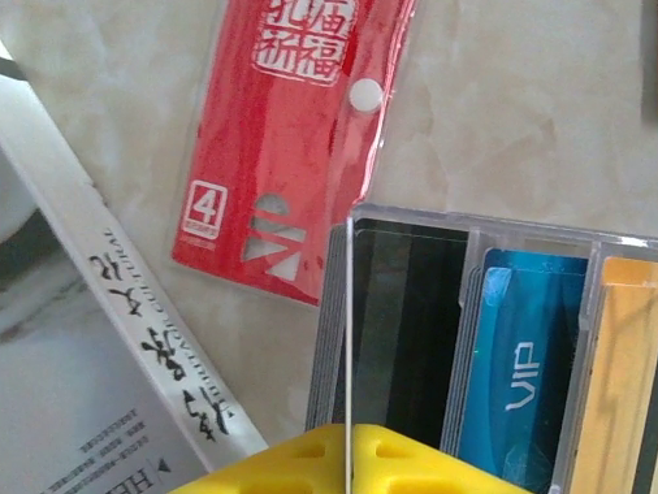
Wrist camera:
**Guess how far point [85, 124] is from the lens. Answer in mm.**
approximately 240 millimetres

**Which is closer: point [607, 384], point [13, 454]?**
point [607, 384]

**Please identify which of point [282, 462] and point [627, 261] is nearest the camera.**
point [282, 462]

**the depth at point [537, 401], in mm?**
approximately 149 millimetres

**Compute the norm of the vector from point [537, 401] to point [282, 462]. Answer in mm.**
approximately 102 millimetres

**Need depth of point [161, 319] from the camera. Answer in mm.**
approximately 216 millimetres

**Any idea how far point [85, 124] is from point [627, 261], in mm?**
approximately 229 millimetres

